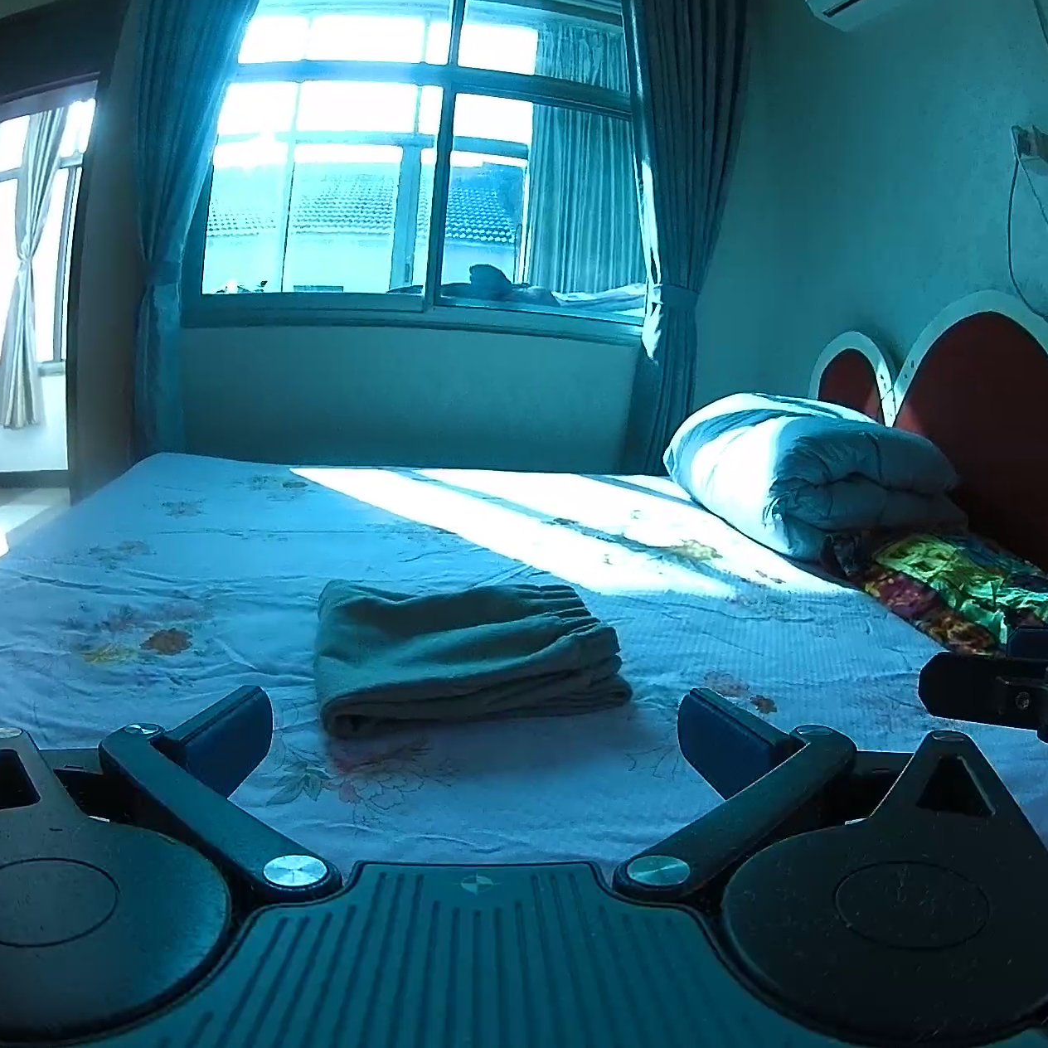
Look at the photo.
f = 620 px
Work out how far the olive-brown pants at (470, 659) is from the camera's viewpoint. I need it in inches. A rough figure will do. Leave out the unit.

22

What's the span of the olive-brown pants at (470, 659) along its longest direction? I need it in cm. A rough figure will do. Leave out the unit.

29

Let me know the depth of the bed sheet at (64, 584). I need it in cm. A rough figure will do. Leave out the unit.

70

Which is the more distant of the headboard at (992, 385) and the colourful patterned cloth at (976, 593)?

headboard

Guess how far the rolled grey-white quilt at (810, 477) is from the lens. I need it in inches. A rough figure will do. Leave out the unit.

40

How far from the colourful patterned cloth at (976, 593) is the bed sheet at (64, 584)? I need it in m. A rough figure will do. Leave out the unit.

1.33

